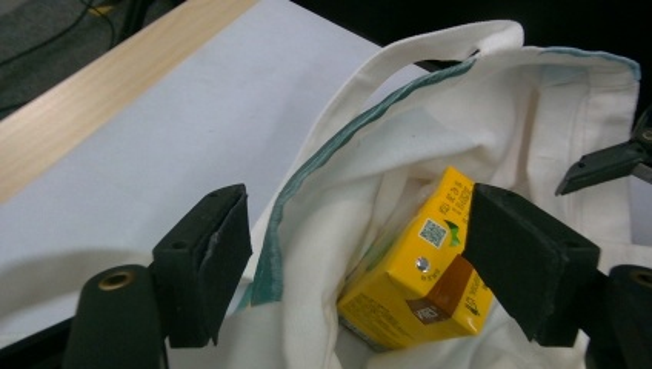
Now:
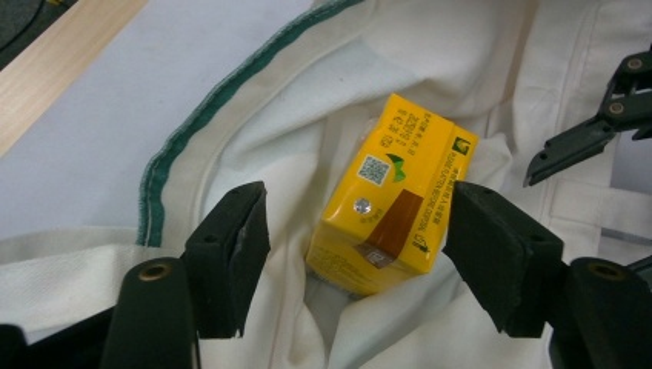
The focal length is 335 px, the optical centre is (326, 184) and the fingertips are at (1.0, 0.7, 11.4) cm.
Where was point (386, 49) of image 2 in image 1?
[446, 117]
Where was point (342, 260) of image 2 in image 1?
[383, 311]
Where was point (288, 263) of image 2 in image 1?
[326, 305]
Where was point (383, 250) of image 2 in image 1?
[439, 308]
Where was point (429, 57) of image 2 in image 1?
[479, 127]
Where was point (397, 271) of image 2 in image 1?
[444, 329]
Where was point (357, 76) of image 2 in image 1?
[425, 135]
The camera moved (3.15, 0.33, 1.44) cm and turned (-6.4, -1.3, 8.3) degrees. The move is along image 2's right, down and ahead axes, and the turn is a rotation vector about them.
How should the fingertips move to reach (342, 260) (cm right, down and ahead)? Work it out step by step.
Same point in image 1: (383, 311)
Lens distortion: small
Without the rotation = (383, 311) rotated by (6.4, 1.3, -8.3) degrees = (403, 261)
Parallax in x = 403 - 342 = 61 px
Pixels from centre = 403 - 326 = 77 px
Depth = (focal length · move right - pixels from centre · move ahead) / parallax = (335 · 3.15 - 77 · 1.44) / 61 = (1055.25 - 110.88) / 61 = 944.37 / 61 = 15.5 cm
Right of the camera = (x - centre x) · depth / focal length = (342 - 326) · 15.5 / 335 = 0.7 cm
Down from the camera = (y - centre y) · depth / focal length = (260 - 184) · 15.5 / 335 = 3.5 cm
From the fingertips = (right, down, depth) - fingertips = (0.7, 3.5, 15.5) - (1.0, 0.7, 11.4) = (-0.3, 2.8, 4.1) cm
Would the fingertips close on that exact spot? no
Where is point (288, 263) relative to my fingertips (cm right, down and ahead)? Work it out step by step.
Same point in image 1: (326, 305)
Lens distortion: small
Without the rotation = (326, 305) rotated by (6.4, 1.3, -8.3) degrees = (348, 263)
Parallax in x = 348 - 288 = 60 px
Pixels from centre = 348 - 326 = 22 px
Depth = (focal length · move right - pixels from centre · move ahead) / parallax = (335 · 3.15 - 22 · 1.44) / 60 = (1055.25 - 31.68) / 60 = 1023.57 / 60 = 17.1 cm
Right of the camera = (x - centre x) · depth / focal length = (288 - 326) · 17.1 / 335 = -1.9 cm
Down from the camera = (y - centre y) · depth / focal length = (263 - 184) · 17.1 / 335 = 4.0 cm
From the fingertips = (right, down, depth) - fingertips = (-1.9, 4.0, 17.1) - (1.0, 0.7, 11.4) = (-2.9, 3.3, 5.7) cm
Would the fingertips close on that exact spot? no
